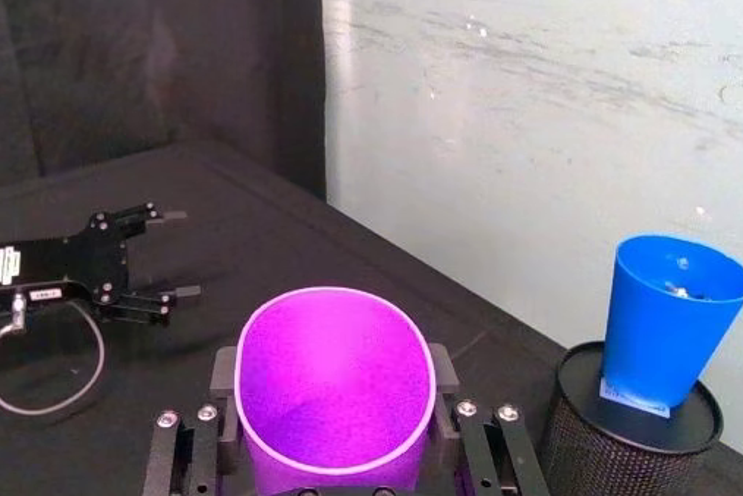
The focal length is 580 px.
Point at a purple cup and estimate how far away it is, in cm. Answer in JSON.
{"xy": [334, 366], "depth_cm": 16.8}
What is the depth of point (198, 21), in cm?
87.8
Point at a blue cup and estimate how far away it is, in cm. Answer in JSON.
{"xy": [686, 313], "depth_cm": 28.2}
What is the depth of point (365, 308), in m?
0.161
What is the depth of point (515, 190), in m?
0.820
